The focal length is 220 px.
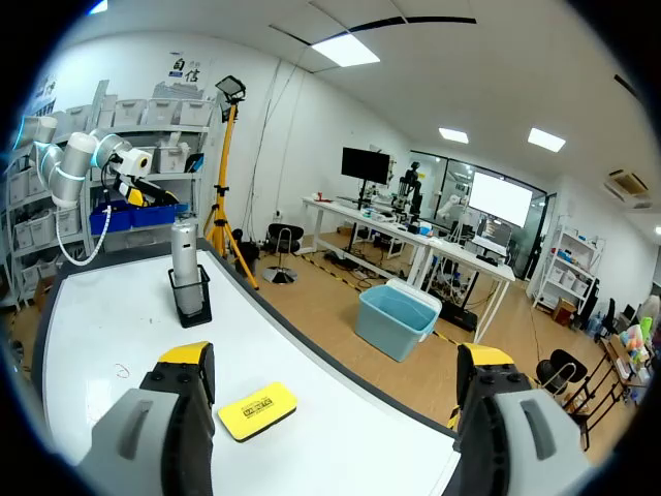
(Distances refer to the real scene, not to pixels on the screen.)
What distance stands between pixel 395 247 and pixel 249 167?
2.703 m

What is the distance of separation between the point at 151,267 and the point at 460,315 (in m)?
2.425

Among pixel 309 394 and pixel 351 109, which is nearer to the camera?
pixel 309 394

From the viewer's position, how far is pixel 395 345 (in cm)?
136.0

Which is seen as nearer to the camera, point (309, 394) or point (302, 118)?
point (309, 394)

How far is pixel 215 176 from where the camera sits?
2090mm

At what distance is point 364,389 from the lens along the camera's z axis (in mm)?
318

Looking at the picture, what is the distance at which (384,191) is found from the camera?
4.455 metres

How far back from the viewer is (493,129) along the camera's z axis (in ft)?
8.359

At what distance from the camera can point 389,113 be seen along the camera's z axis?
3.639 metres

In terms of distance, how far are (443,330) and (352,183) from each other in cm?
310.8

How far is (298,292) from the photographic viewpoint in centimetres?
201.6

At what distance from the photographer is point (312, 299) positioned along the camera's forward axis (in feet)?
6.422

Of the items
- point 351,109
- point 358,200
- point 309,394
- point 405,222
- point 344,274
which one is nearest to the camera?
point 309,394

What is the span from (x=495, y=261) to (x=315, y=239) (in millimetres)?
2283

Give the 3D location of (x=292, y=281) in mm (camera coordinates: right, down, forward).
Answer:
(-439, 289, 2166)

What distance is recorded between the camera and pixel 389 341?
138.5 centimetres

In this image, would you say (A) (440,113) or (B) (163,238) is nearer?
(B) (163,238)

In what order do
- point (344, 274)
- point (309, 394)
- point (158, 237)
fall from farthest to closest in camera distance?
point (344, 274) > point (158, 237) > point (309, 394)

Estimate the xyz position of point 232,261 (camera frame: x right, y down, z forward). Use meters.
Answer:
(-1.093, 0.094, 2.126)

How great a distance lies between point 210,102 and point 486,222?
8.976ft

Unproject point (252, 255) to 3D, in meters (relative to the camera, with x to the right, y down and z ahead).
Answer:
(-0.809, 0.026, 2.004)

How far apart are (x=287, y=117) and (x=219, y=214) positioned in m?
1.698
